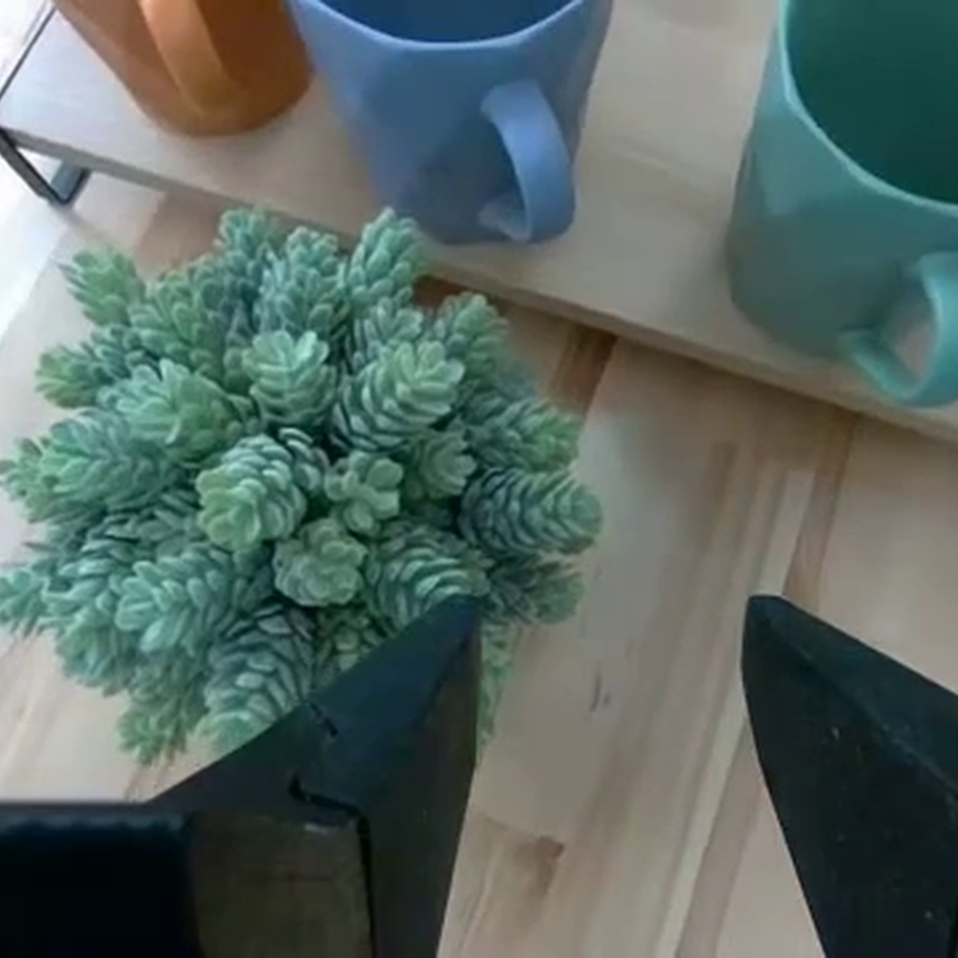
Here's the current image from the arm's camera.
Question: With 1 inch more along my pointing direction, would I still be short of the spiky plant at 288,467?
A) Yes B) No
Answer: A)

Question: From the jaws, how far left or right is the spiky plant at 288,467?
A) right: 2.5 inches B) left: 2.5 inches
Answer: B)

